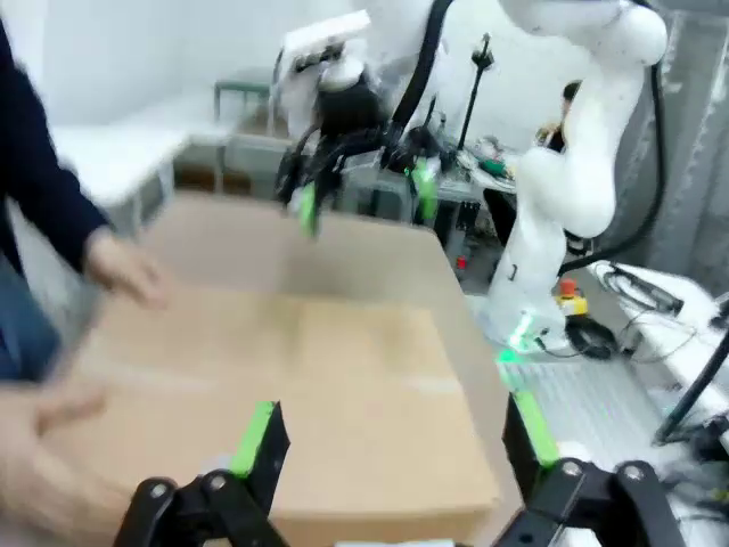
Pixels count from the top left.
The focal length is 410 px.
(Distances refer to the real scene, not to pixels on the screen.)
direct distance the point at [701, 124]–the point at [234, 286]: 3.123 m.
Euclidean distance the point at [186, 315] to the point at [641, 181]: 3.361 m.
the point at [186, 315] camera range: 0.382 m.
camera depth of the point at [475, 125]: 3.204 m.
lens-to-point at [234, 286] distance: 0.600 m.
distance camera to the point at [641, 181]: 2.657 m.
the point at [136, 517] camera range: 0.079 m.
